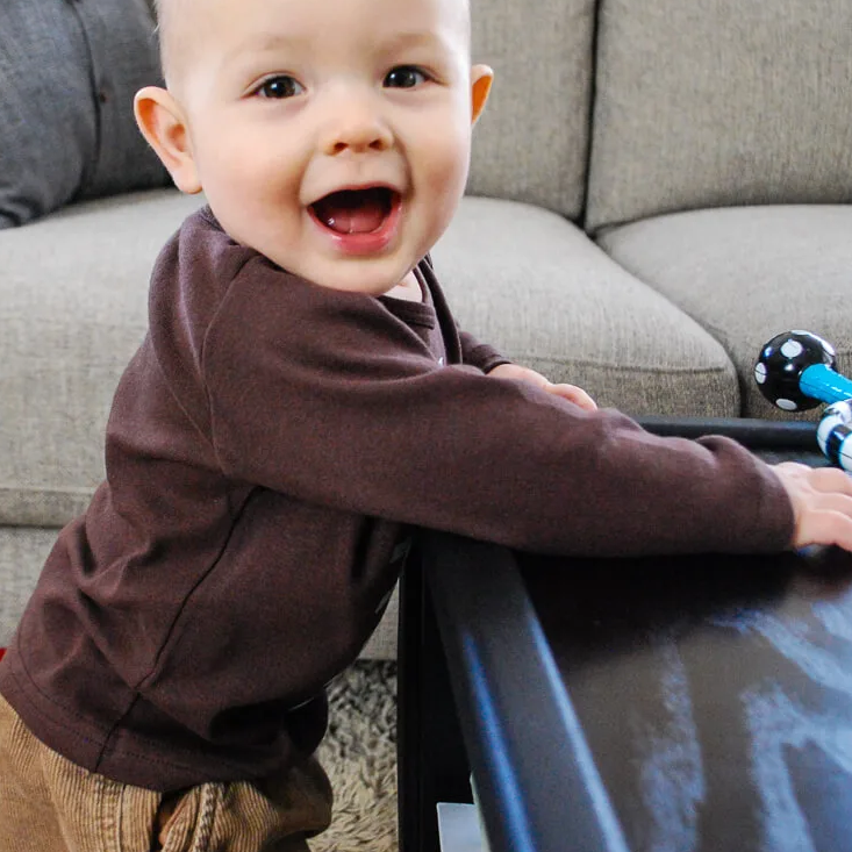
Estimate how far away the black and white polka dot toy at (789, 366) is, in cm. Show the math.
Edge pixels: (755, 365), (834, 364)
True size ≈ 5.3 cm
Size in the image = √((834 − 755)² + (365 − 364)²) = 79 px
Focal length ≈ 1140 px
Depth = focal length × true size / size in the image = 1140 × 5.3 / 79 = 76.5 cm
